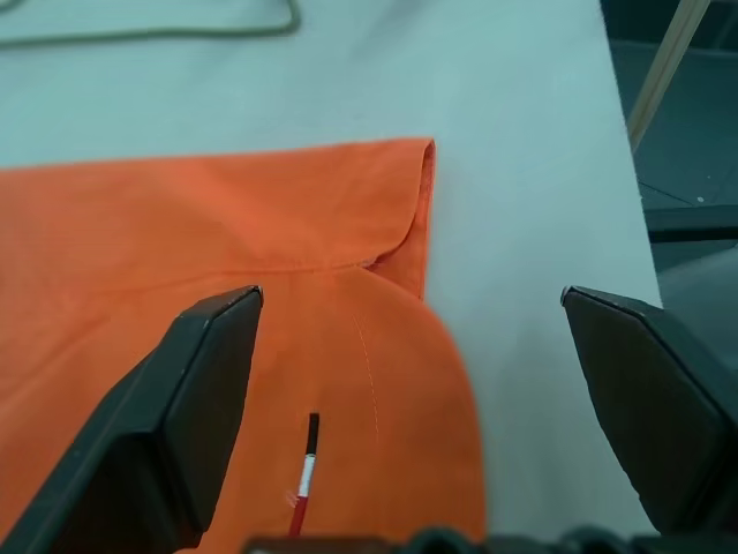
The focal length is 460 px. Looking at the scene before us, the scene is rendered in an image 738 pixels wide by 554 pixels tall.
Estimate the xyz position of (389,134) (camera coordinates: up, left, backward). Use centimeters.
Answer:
(6.2, -0.9, -19.2)

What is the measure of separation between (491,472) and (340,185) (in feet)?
0.372

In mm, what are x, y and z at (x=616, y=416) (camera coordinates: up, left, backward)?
(-25, -46, -83)

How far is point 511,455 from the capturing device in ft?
0.401

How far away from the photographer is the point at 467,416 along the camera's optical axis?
120 millimetres

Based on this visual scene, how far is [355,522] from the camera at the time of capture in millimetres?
119

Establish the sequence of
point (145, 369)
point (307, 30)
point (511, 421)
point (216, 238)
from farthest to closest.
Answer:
point (307, 30) > point (216, 238) > point (511, 421) > point (145, 369)

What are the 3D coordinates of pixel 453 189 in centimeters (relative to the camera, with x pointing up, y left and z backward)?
(3.4, -3.2, -17.1)

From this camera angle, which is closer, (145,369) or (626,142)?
(145,369)

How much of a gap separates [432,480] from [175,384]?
0.257ft

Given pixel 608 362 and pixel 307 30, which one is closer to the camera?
pixel 608 362

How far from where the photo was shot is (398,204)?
164 millimetres

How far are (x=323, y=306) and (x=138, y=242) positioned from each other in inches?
3.45

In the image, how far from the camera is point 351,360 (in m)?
0.139

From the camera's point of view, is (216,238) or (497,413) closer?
(497,413)

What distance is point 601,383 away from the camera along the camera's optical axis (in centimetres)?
8.9

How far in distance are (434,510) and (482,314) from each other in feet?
0.195

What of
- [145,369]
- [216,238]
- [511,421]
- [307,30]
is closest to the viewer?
[145,369]

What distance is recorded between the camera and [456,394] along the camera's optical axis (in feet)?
0.405

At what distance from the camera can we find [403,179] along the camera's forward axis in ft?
0.555

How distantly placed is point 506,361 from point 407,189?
7.1cm

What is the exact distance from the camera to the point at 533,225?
0.156m

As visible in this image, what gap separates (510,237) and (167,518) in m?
0.129
